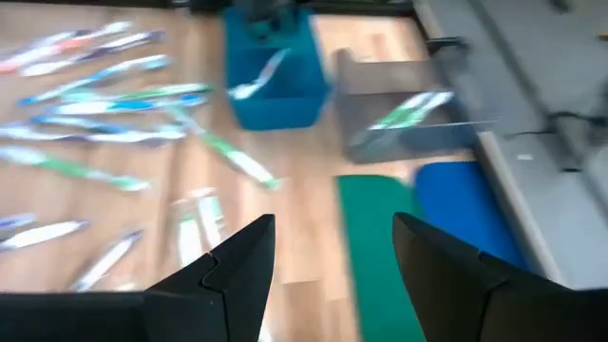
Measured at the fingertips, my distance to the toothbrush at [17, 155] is forty-three centimetres.
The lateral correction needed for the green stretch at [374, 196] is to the right.
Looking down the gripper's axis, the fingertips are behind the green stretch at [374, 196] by twenty-five centimetres.
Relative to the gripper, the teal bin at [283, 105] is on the left.
